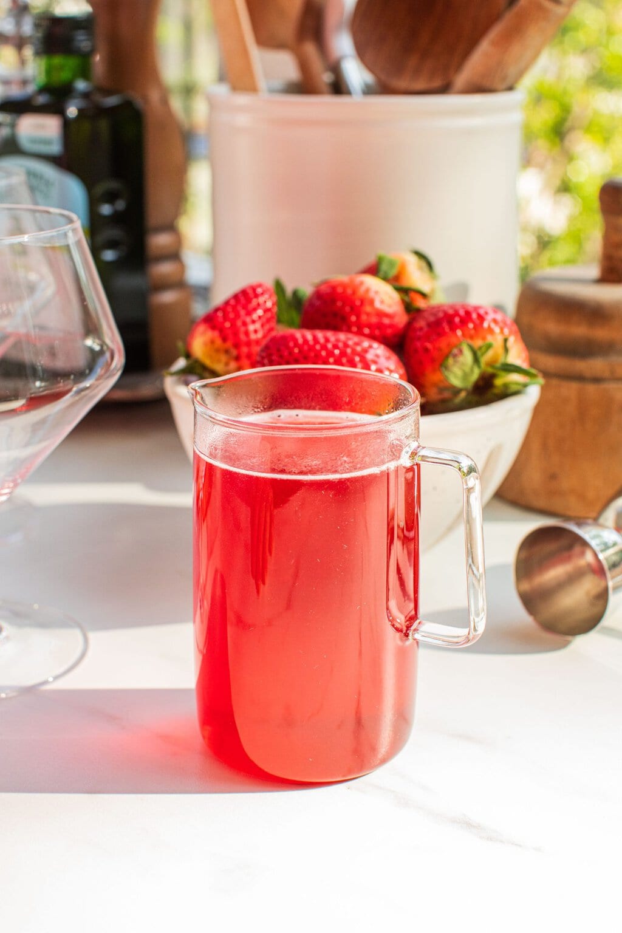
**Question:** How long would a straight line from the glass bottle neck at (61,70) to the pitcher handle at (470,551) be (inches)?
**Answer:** 16.8 inches

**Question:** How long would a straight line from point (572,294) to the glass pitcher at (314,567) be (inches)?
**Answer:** 10.9 inches

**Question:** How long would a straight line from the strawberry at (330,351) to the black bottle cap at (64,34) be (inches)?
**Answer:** 12.1 inches

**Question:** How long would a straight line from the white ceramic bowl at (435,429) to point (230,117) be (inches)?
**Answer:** 9.9 inches

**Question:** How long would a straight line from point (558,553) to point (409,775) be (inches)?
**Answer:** 5.1 inches

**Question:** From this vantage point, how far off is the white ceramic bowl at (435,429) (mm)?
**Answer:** 665 millimeters

